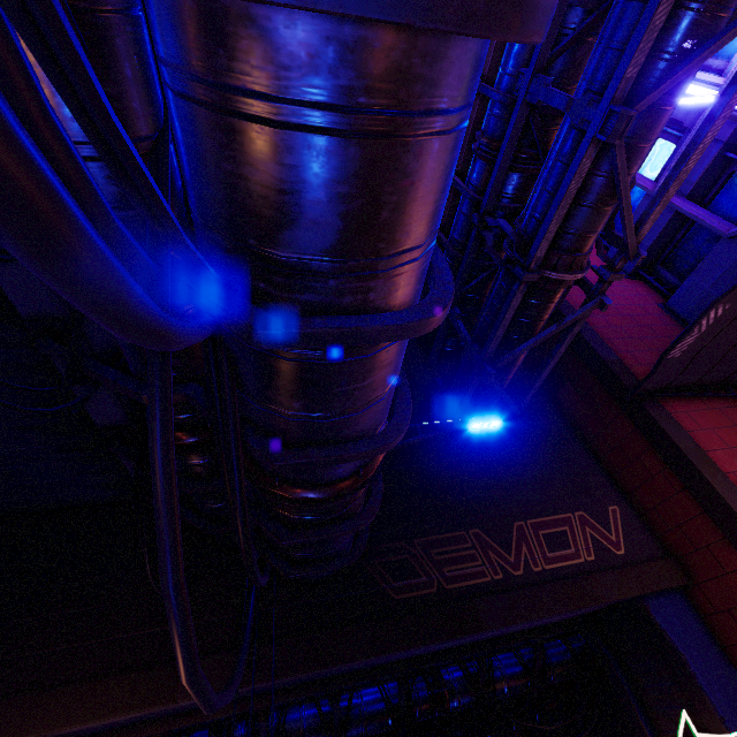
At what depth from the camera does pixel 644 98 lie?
4871 millimetres

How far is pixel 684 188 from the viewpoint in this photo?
10867mm

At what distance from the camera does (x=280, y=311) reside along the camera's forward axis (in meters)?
2.31

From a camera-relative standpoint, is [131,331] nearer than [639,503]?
Yes

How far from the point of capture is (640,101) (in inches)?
192

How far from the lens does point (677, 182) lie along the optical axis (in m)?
6.12

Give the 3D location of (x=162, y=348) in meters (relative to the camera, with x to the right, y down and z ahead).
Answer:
(-1.01, -0.10, 1.81)

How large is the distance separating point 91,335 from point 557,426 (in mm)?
10833

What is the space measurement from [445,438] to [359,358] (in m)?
7.57

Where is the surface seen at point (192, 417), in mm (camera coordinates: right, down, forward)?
(-1968, 548, 4129)

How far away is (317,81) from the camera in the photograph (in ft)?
4.84

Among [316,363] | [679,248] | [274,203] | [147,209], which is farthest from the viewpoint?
[679,248]

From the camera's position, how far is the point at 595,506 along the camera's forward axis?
8.71 m

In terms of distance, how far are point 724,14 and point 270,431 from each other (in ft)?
24.6

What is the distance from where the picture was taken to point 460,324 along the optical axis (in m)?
9.63

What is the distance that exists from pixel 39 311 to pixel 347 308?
142 inches

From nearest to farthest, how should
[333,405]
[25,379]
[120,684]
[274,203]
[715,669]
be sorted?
[274,203] < [333,405] < [25,379] < [120,684] < [715,669]

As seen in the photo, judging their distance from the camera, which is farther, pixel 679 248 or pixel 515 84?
pixel 679 248

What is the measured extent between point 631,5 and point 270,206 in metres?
6.48

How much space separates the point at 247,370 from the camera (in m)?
2.88

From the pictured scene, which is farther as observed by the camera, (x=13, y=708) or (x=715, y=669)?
(x=715, y=669)

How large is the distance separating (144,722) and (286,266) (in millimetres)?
9950

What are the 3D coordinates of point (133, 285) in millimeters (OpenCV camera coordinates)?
(-835, -296, 1307)
